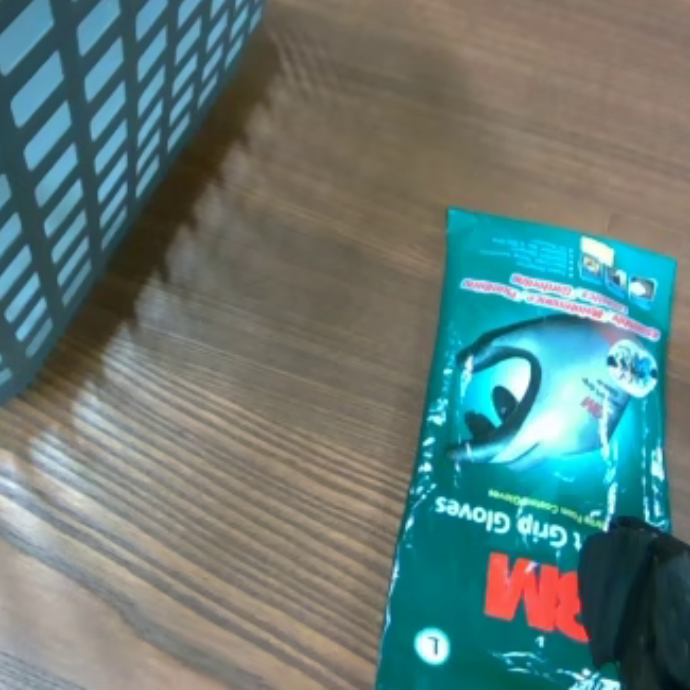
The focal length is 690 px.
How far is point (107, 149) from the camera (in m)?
0.293
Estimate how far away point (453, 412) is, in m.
0.364
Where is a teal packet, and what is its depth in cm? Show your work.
Position in the image: (540, 453)
Opposite edges: (420, 448), (667, 488)
Size in pixels = sqrt((667 - 420)^2 + (488 - 448)^2) = 250 px
True size ≈ 12.9 cm
Distance = focal length * true size / size in pixels = 690 * 12.9 / 250 = 35.6 cm
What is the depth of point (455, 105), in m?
0.485
